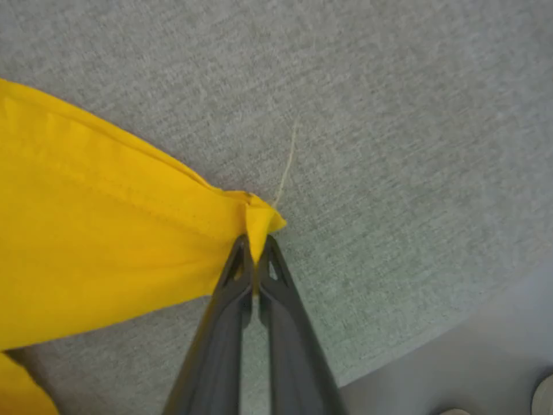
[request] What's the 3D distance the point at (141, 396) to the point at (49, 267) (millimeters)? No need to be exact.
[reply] 61 millimetres
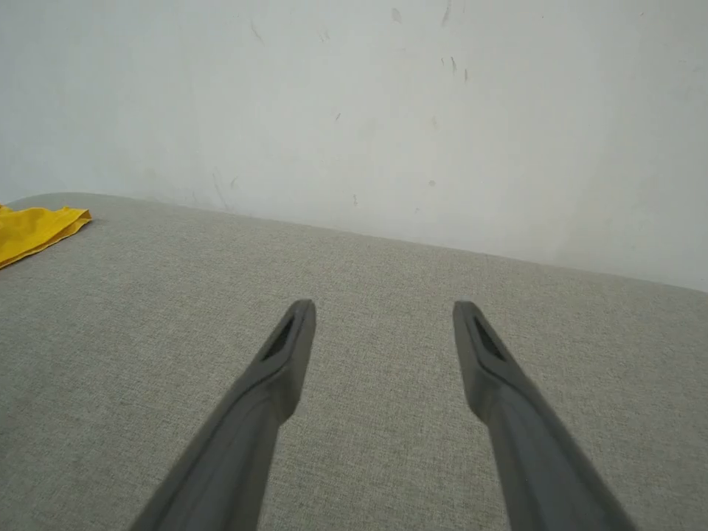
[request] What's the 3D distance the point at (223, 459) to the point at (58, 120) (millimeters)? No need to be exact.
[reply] 913 millimetres
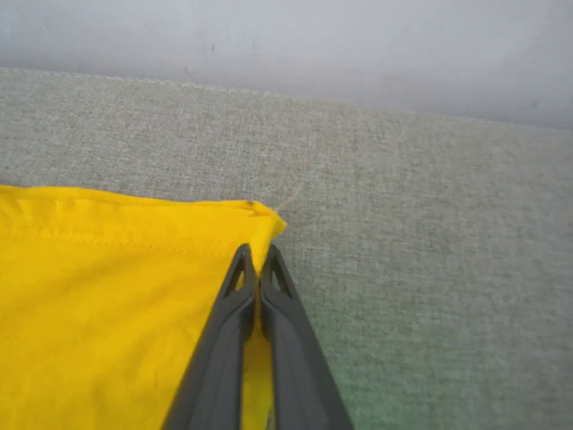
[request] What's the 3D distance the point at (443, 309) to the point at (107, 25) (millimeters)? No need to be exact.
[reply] 278 millimetres
